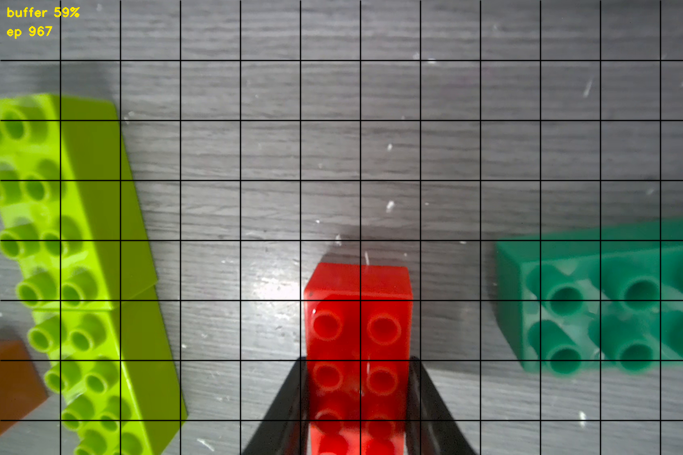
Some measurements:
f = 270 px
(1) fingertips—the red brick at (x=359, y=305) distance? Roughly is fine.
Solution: 32 millimetres
